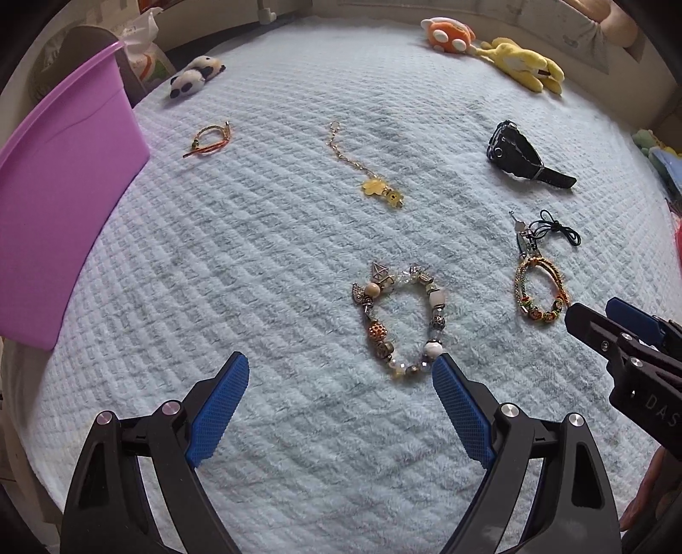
How far would I have to move to get from the surface at (501, 198) to the surface at (158, 194) in a straight line, in meters? Round it.
Answer:
About 0.35 metres.
Say how far the surface at (230, 92) is from the surface at (326, 304). Report lengths in meters. Round it.
Answer:
About 0.40 metres.
Along the optical axis, what's the offset from the surface at (291, 467) to the surface at (158, 194), in meters? Round it.
Answer:
About 0.10 metres.
Measure how far the surface at (291, 467) and the surface at (251, 392) are from each other. Report lengths in meters. Round it.
Answer:
About 0.05 metres.
what is distance of the surface at (207, 277) to the camera
Report lengths in meters. Round it.
Answer:
About 0.18 metres.
